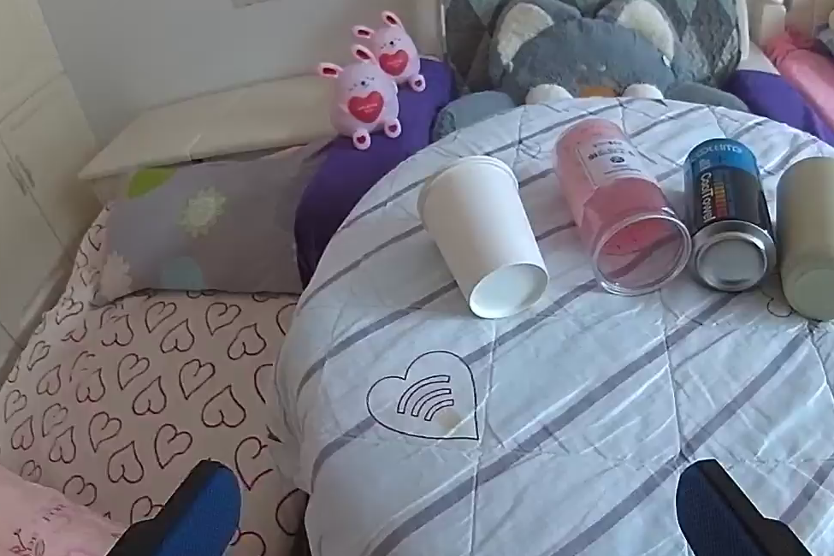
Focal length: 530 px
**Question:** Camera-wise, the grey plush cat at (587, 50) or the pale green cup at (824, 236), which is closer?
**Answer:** the pale green cup

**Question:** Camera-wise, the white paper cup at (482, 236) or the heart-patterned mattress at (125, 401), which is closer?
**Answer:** the white paper cup

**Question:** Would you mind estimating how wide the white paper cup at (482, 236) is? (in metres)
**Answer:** about 0.059 m

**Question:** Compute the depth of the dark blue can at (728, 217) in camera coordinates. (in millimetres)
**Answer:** about 298 mm

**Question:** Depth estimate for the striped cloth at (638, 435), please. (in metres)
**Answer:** about 0.267 m

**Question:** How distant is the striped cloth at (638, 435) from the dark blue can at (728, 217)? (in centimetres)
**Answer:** about 14.9 cm

